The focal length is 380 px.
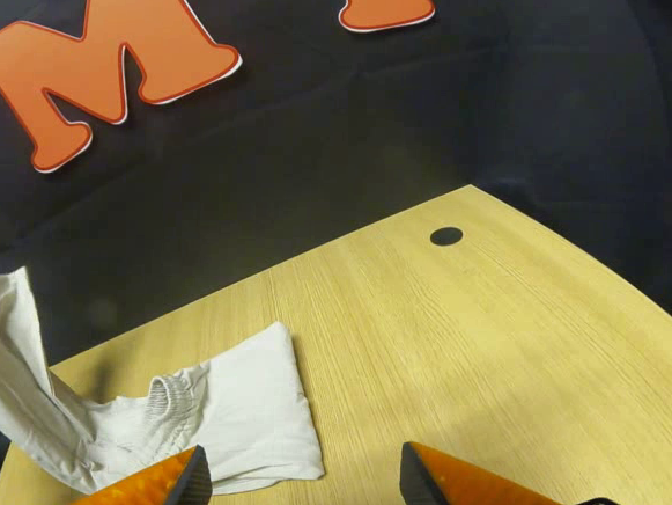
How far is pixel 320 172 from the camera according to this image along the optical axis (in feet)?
2.033

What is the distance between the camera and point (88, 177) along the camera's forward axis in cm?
49.2

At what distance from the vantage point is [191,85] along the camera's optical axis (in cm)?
45.9

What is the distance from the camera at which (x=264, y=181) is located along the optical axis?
601 mm

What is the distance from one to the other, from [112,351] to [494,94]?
96.8cm

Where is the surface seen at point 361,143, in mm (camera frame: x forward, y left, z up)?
(605, -46, 211)

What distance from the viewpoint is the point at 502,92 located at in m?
0.598

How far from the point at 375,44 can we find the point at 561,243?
0.441m

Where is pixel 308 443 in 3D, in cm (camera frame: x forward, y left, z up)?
(33.2, 2.4, -22.0)

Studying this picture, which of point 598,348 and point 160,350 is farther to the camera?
point 160,350

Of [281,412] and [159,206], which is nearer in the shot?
[281,412]

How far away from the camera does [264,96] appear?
0.507 metres

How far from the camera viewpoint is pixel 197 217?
60.5 cm

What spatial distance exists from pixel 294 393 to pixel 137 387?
1.122 feet

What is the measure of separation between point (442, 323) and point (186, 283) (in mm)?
488

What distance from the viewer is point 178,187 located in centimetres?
56.0

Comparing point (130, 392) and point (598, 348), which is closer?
point (598, 348)
